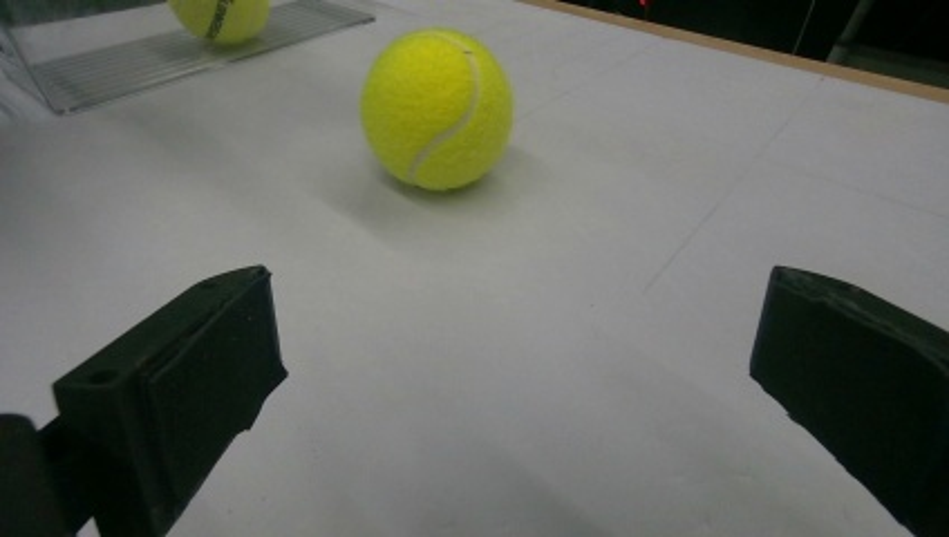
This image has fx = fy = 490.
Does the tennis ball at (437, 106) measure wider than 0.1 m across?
No.
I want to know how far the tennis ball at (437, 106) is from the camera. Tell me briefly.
0.185 m.
